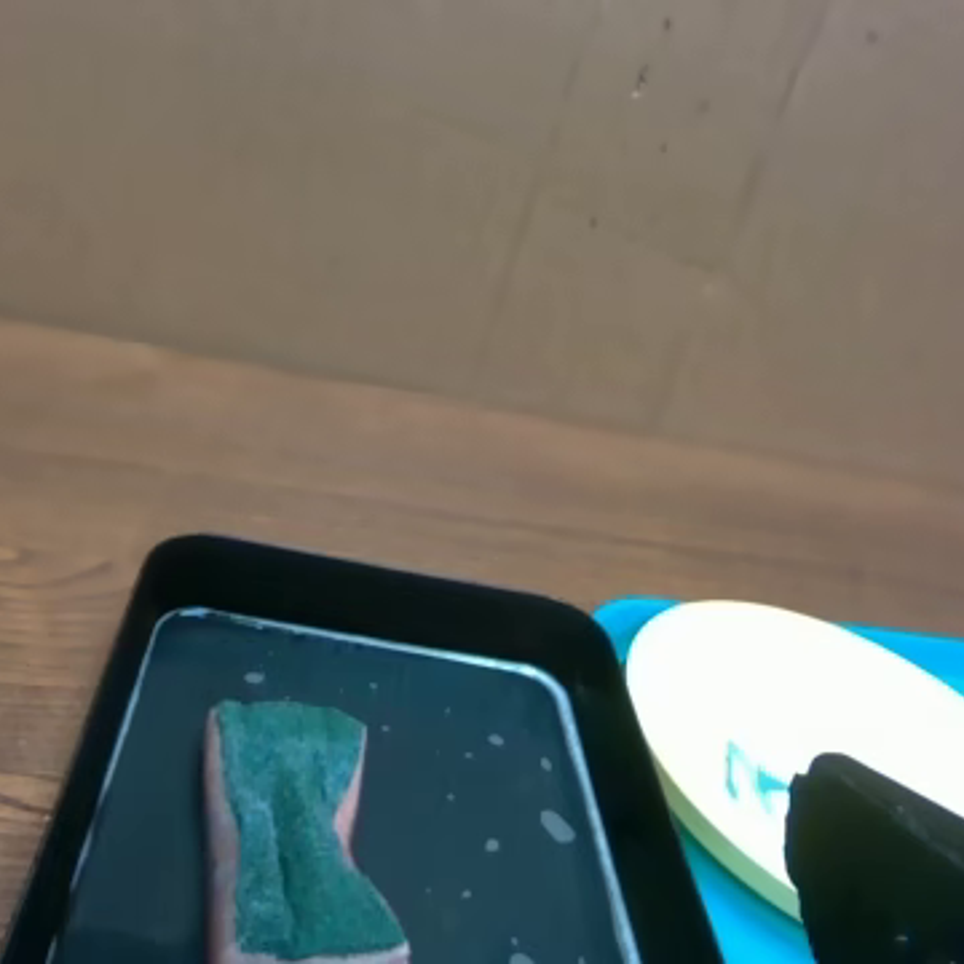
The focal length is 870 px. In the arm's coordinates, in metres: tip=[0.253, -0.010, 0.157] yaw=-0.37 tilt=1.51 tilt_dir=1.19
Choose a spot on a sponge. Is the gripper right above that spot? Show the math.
Sponge: pixel (293, 831)
Spot straight below the gripper: below the picture
Gap right in the picture ~ 0.010 m
Gap up in the picture ~ 0.105 m
Picture right, in the arm's axes = (cos(yaw), sin(yaw)) = (cos(-0.37), sin(-0.37)) = (0.932, -0.362)
Picture up, in the arm's axes = (-sin(yaw), cos(yaw)) = (0.362, 0.932)
Move = gap right * picture right + gap up * picture up = 0.010 * (0.932, -0.362) + 0.105 * (0.362, 0.932) = (0.047, 0.094) m
New position = tip + move = (0.253, -0.010) + (0.047, 0.094) = (0.300, 0.084) m
Length of the move = sqrt(0.047**2 + 0.094**2) = 0.105 m
Lined up (within 0.02 m)? 0.105 >= 0.02, so no
